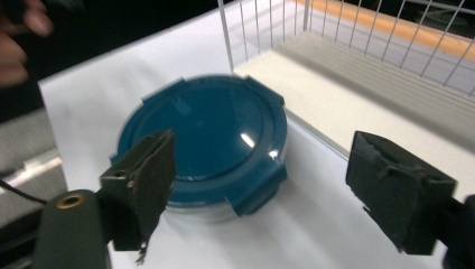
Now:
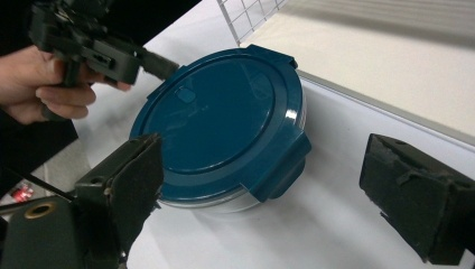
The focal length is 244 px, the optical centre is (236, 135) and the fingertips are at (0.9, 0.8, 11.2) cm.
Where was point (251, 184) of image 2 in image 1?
[232, 199]
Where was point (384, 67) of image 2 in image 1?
[351, 121]
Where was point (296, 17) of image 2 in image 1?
[286, 58]
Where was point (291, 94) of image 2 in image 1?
[277, 129]
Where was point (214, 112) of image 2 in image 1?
[209, 130]
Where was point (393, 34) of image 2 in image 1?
[362, 94]
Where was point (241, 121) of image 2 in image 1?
[233, 143]
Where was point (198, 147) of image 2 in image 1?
[190, 158]
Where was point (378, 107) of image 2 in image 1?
[341, 153]
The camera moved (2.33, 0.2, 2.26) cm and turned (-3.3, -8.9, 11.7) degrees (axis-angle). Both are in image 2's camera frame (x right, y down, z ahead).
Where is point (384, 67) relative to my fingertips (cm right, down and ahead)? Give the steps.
Same point in image 1: (351, 121)
Lens distortion: small, but the shift is too small to rely on once the turn is undone
Depth by eye ≈ 21.9 cm
Right of the camera ≈ 13.5 cm
Down from the camera ≈ -6.1 cm
From the fingertips = (right, down, depth) − fingertips = (13.5, -6.1, 21.9) − (0.9, 0.8, 11.2) = (12.6, -6.9, 10.7) cm
Between the fingers? no
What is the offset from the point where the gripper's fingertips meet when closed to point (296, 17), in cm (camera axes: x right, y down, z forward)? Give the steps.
Same point in image 1: (286, 58)
Lens distortion: small
With the camera's turn undone = (286, 58) rotated by (3.3, 8.9, -11.7) degrees = (309, 26)
Parallax in x = 309 − 296 = 13 px
Pixels from centre = 309 − 236 = 73 px
Depth = (focal length × move right − pixels from centre × move ahead) / parallax = (244 × 2.33 − 73 × 2.26) / 13 = (568.52 − 164.98) / 13 = 403.54 / 13 = 31.0 cm
Right of the camera = (x − centre x) × depth / focal length = (296 − 236) × 31.0 / 244 = 7.6 cm
Down from the camera = (y − centre y) × depth / focal length = (17 − 135) × 31.0 / 244 = -15.0 cm
From the fingertips = (right, down, depth) − fingertips = (7.6, -15.0, 31.0) − (0.9, 0.8, 11.2) = (6.7, -15.8, 19.8) cm
Between the fingers? no
